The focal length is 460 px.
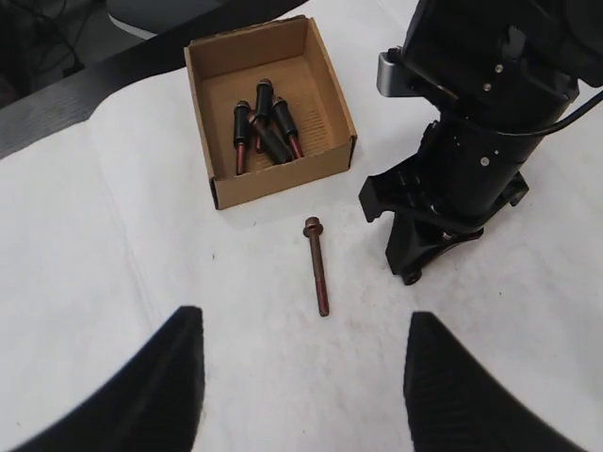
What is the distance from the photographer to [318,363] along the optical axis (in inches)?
13.80

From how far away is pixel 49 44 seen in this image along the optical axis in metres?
1.544

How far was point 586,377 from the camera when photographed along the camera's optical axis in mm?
343

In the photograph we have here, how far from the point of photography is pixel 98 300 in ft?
1.232

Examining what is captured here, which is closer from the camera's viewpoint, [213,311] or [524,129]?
[524,129]

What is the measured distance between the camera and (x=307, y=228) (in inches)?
15.26

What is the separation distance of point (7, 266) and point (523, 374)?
41.4 cm

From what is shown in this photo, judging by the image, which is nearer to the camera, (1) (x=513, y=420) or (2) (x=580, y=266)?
(1) (x=513, y=420)

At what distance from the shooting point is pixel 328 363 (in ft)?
1.150

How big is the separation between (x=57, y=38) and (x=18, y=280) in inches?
57.13

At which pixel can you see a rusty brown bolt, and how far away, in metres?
(317, 266), 0.376 metres

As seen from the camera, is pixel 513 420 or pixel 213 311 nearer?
pixel 513 420

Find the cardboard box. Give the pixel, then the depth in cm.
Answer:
[336, 106], 42.5 cm

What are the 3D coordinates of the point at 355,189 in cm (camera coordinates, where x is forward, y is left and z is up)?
(41.5, -4.8, 1.5)

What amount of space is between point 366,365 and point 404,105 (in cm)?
25.3

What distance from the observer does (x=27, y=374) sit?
35.4cm

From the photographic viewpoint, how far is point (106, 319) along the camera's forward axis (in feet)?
1.211

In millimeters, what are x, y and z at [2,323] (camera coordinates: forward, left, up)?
(367, 235, -92)

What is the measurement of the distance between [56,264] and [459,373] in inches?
14.96
